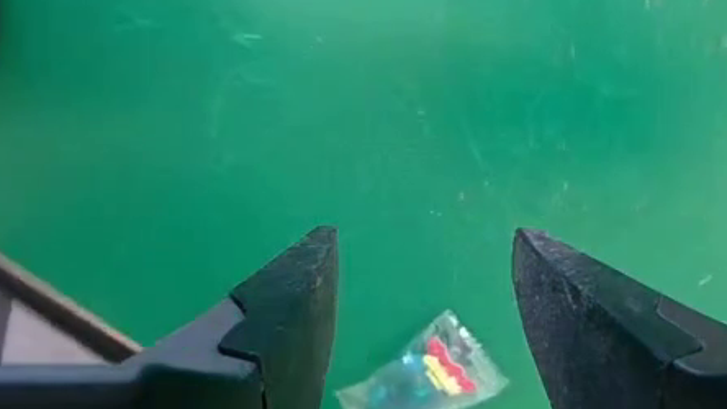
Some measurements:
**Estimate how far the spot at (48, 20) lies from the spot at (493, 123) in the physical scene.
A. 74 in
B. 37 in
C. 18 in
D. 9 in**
D. 9 in

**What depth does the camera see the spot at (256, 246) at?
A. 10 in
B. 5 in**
A. 10 in

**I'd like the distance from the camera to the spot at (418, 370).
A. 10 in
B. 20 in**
A. 10 in

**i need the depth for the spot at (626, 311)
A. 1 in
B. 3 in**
B. 3 in

